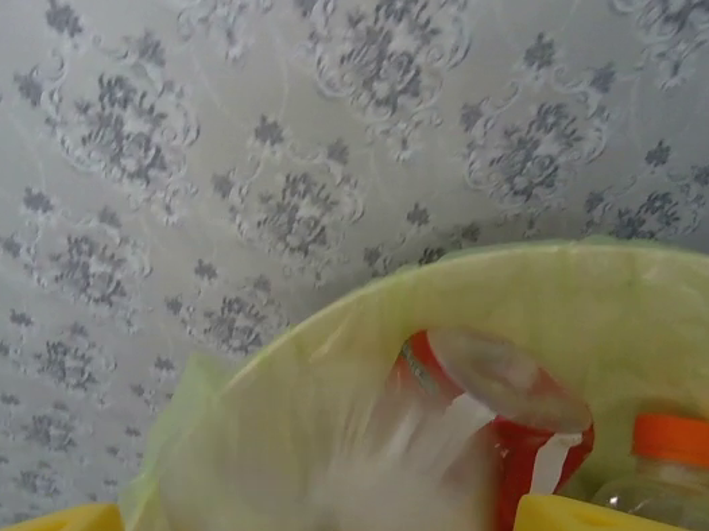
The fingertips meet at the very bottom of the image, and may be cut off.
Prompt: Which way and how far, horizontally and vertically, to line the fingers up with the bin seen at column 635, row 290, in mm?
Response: 115 millimetres right, 3 millimetres up

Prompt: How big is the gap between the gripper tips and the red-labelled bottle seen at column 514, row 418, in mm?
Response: around 101 millimetres

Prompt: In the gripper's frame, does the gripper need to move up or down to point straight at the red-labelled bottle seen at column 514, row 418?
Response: down

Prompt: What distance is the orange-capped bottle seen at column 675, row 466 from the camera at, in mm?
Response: around 206 millimetres

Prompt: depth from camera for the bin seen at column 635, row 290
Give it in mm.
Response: around 188 millimetres

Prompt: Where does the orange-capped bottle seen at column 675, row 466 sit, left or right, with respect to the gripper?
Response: right

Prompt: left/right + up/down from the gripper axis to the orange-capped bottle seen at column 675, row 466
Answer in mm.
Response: 143 millimetres right, 67 millimetres down

